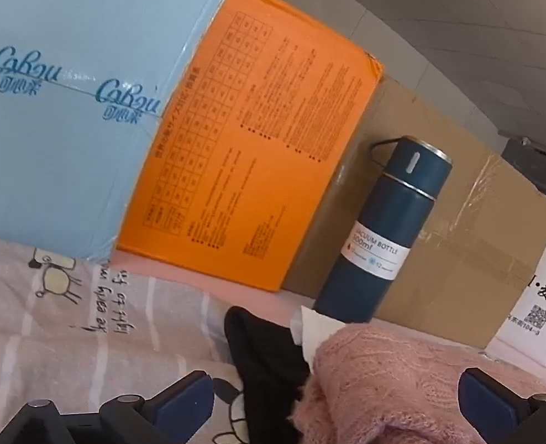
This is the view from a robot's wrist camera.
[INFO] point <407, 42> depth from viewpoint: 429.5 centimeters
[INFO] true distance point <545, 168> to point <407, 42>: 263.9 centimeters
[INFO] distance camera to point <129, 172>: 32.0 centimeters
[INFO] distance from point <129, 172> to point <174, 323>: 12.5 centimeters
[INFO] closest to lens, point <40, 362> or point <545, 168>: point <40, 362>
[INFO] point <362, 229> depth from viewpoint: 41.4 centimeters
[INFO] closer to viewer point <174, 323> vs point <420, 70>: point <174, 323>
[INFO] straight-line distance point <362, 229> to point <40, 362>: 32.6 centimeters
